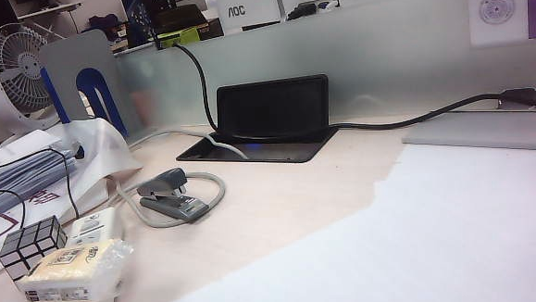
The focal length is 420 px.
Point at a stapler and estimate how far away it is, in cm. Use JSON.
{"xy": [162, 193], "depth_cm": 54.0}
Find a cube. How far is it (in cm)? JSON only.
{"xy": [27, 245], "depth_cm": 45.7}
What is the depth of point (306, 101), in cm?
65.8
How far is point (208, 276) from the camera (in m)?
0.407
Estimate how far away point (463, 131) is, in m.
0.504
